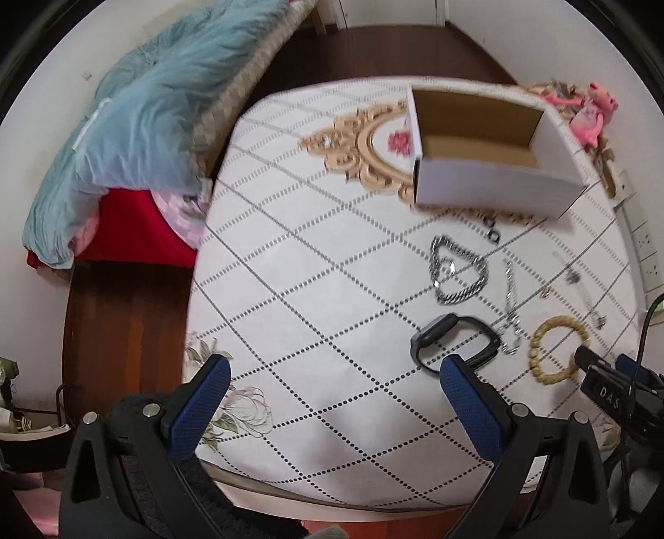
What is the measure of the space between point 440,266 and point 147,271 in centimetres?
112.8

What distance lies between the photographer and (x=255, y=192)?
0.960ft

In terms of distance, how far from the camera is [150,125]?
26.8 cm

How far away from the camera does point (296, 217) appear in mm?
267

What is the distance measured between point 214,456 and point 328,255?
0.251 metres

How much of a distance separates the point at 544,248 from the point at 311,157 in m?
0.292

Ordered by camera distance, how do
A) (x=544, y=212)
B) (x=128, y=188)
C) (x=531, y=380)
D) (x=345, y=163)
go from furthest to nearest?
(x=128, y=188), (x=345, y=163), (x=544, y=212), (x=531, y=380)

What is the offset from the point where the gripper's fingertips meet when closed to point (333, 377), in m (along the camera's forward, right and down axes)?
(0.081, 0.000, 0.049)

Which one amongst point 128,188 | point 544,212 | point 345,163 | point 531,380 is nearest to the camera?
point 531,380

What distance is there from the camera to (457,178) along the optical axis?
189 millimetres

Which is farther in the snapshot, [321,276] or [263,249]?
[263,249]

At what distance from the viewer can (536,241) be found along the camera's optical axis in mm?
202

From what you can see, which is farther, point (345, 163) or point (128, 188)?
point (128, 188)

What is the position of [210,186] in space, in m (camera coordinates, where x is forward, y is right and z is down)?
(0.409, -0.227, -0.176)

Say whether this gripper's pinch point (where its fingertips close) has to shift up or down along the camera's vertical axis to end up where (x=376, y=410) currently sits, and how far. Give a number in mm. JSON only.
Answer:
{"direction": "down", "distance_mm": 75}

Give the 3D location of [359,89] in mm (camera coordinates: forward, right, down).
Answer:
(323, 41, -309)

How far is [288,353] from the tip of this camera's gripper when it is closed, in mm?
109

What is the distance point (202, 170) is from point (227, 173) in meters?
0.162

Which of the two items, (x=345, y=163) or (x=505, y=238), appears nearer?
(x=505, y=238)

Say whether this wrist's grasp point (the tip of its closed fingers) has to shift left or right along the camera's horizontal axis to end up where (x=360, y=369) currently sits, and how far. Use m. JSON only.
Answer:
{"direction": "right", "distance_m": 0.024}

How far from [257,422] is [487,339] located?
22.6cm

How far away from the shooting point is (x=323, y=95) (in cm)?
33.4

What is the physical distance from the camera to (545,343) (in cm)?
17.4

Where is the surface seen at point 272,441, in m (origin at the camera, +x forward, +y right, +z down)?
(0.203, -0.058, 0.152)

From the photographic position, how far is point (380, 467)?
17.7 centimetres

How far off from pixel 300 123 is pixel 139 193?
319 mm

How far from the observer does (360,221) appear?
25.0 cm
